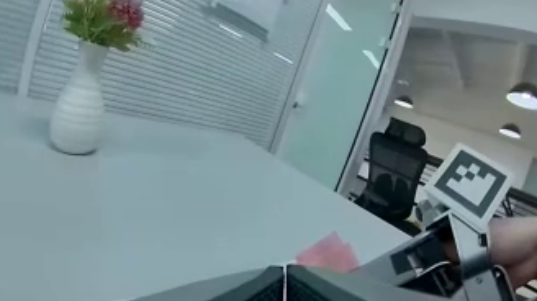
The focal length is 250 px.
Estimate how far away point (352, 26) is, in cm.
168.1
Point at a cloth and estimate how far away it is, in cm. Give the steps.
Pixel: (328, 254)
Endpoints: (306, 247), (354, 255)
Size in pixels = sqrt((354 - 306)^2 + (255 - 247)^2) = 49 px
Real size ≈ 5.3 cm
Depth = focal length * real size / size in pixels = 250 * 5.3 / 49 = 27.0 cm
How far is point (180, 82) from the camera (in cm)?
93.5
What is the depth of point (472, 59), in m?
3.563
